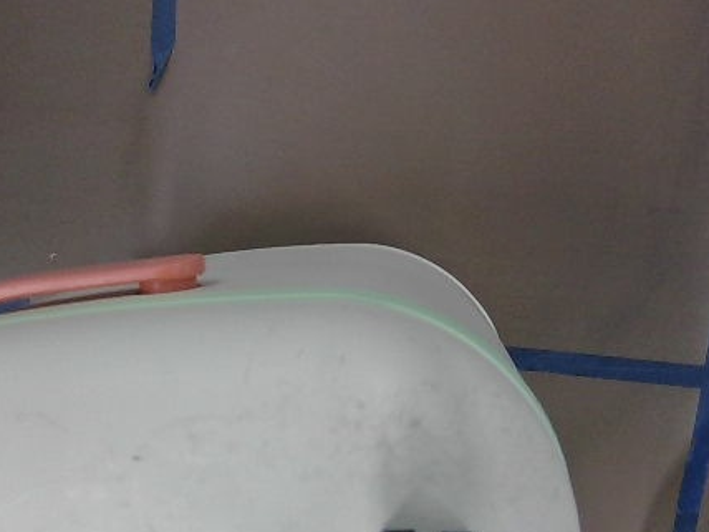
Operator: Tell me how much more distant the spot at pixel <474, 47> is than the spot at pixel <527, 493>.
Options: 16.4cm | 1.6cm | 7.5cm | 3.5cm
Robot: 16.4cm
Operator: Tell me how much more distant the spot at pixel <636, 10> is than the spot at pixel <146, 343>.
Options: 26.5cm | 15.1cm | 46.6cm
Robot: 15.1cm
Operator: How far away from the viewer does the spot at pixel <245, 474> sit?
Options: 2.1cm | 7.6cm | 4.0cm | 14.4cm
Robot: 14.4cm
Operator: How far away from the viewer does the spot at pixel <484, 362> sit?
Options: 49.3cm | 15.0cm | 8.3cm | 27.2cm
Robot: 15.0cm
